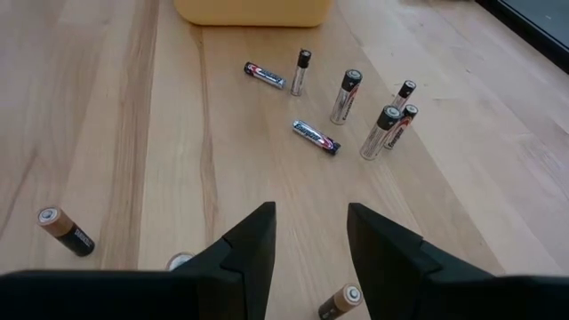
Nudging the black-and-copper cylindrical battery at pixel column 54, row 220 sideways with fingers on its right side in the camera's view: toward the gripper or away from the gripper?
a: away from the gripper
b: toward the gripper
Answer: a
Would shifting the stray battery at pixel column 255, row 71 a little to the left in the picture bring it closer to the black-and-copper cylindrical battery at pixel column 54, row 220 there?
a: no
b: yes
Answer: b
With view-space z negative in front of the camera, would the black-and-copper cylindrical battery at pixel column 54, row 220 or the stray battery at pixel column 255, row 71 have a z of smaller magnitude? Choose the stray battery at pixel column 255, row 71 or the black-and-copper cylindrical battery at pixel column 54, row 220.
a: the stray battery
b: the black-and-copper cylindrical battery
Answer: b
In a camera frame with z pointing forward, is the z-offset from the black-and-copper cylindrical battery at pixel column 54, row 220 to the stray battery at pixel column 255, row 71 positive or negative?
a: positive
b: negative
Answer: a
